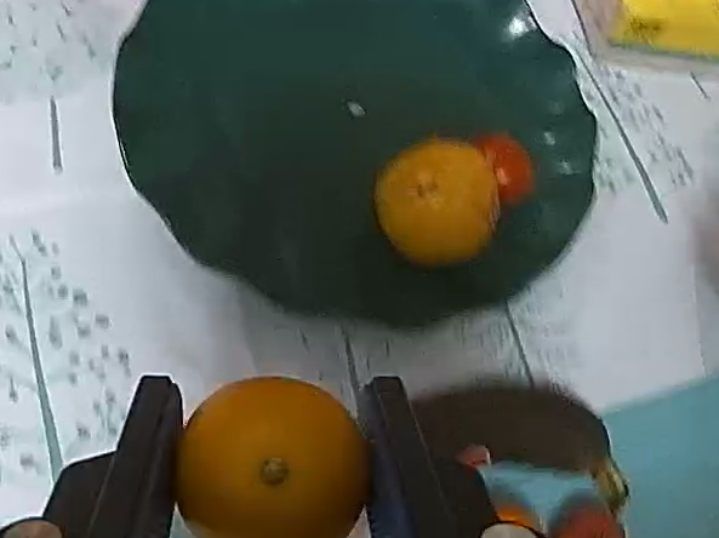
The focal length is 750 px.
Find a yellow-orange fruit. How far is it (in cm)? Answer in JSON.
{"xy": [433, 201], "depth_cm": 30.1}
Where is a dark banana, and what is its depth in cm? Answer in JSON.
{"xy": [518, 417], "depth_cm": 27.8}
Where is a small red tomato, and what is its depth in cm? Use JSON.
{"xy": [508, 165], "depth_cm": 33.4}
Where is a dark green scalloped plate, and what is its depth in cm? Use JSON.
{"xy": [263, 72], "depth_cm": 37.7}
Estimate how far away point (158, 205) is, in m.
0.310
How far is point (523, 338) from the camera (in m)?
0.326
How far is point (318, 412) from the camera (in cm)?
10.2
